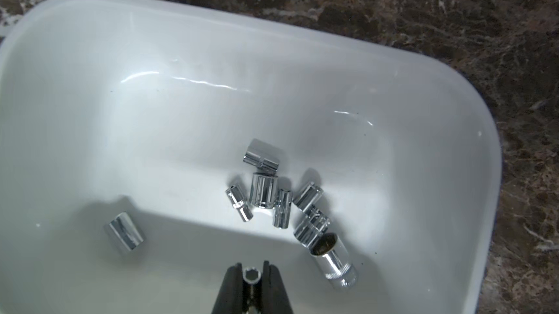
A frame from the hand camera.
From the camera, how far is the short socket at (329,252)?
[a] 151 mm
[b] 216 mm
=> a
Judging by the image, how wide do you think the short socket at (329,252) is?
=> 22 mm.
